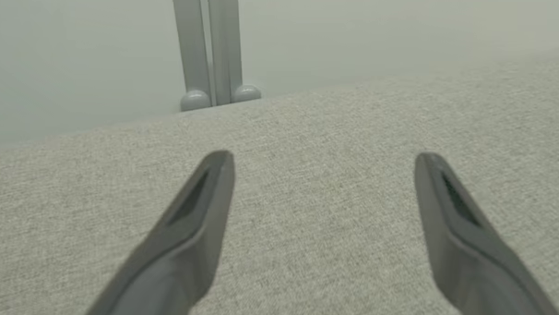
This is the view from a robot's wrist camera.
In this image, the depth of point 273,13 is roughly 0.586m.
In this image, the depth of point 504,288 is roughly 0.070m.
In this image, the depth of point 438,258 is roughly 0.087m.
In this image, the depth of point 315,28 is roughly 0.617m.
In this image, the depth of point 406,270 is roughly 0.176m.
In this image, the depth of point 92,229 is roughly 0.201m.
